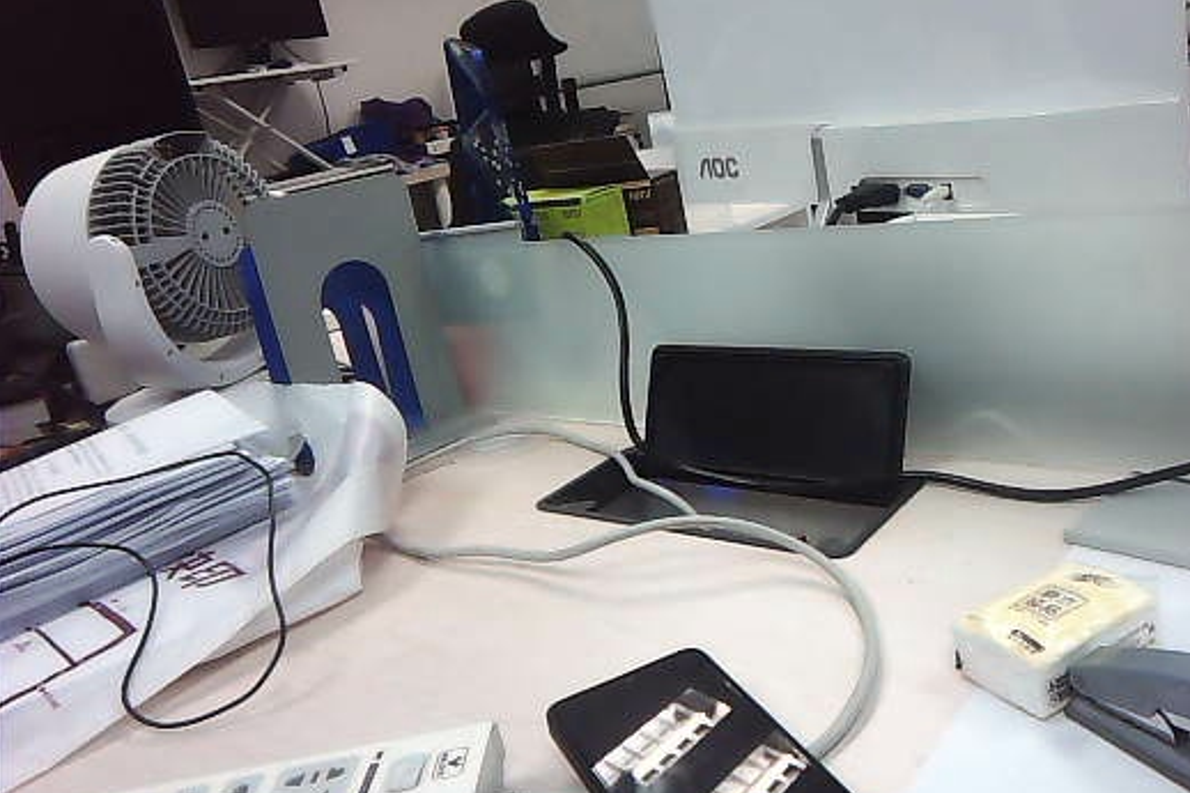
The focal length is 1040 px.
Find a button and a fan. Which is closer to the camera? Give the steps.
Button: pixel (403, 773), depth ~ 43.1 cm
Fan: pixel (132, 231), depth ~ 95.0 cm
Depths: 43.1 < 95.0
Answer: button
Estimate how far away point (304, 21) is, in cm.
371.1
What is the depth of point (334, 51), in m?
3.93
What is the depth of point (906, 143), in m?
0.83
